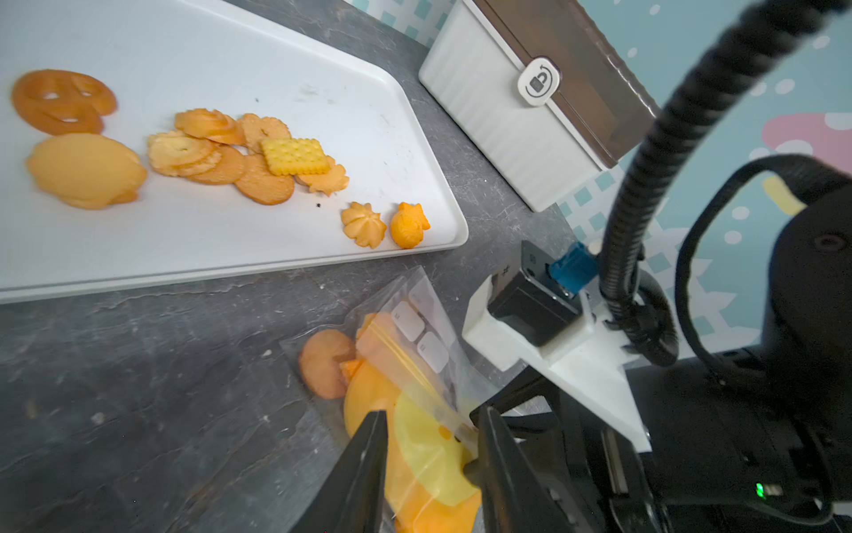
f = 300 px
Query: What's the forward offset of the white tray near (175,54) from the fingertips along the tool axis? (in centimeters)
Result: 22.0
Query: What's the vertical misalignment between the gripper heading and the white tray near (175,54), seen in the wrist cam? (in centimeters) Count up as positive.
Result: 11.7
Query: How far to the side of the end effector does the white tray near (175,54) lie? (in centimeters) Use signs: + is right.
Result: -20.4
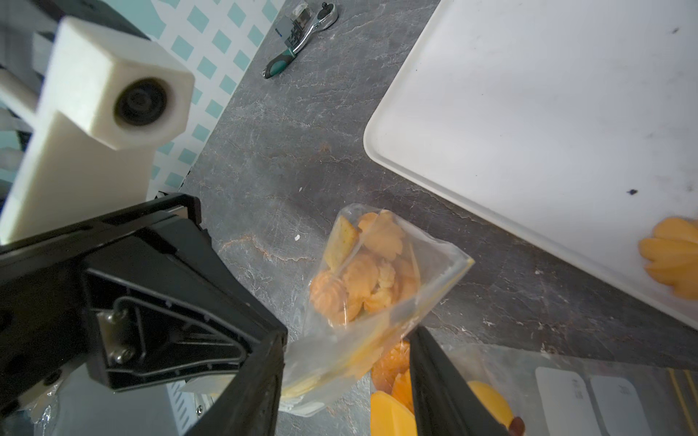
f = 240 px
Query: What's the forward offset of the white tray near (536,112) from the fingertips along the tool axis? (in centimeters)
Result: 14.7
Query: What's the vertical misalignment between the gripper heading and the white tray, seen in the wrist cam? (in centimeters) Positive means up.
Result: 6.6
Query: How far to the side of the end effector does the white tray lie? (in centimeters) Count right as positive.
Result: 15.4
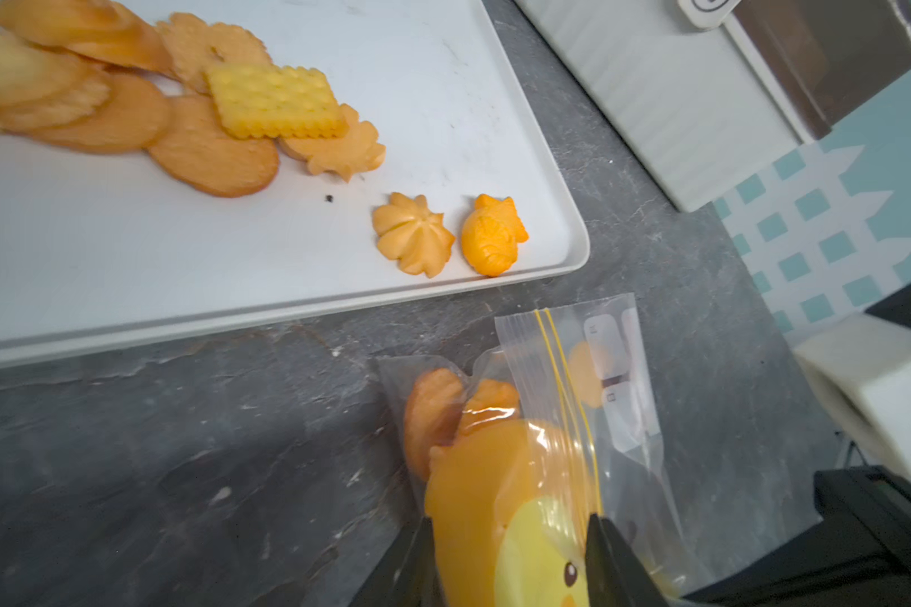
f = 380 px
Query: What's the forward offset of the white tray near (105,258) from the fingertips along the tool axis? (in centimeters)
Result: 5.4
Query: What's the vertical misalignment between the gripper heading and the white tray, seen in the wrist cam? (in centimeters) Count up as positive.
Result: 5.2
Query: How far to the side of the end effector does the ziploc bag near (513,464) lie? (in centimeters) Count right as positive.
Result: 0.3
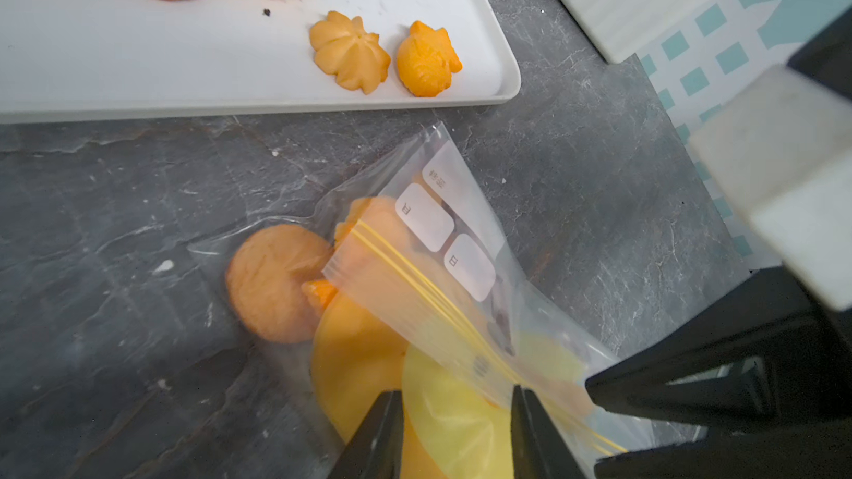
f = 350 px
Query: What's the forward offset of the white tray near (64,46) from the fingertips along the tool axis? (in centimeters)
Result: 6.6
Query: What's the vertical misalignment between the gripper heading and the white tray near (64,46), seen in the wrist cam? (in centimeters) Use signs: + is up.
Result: 8.2
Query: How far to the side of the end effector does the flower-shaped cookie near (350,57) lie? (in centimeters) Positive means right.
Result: -5.3
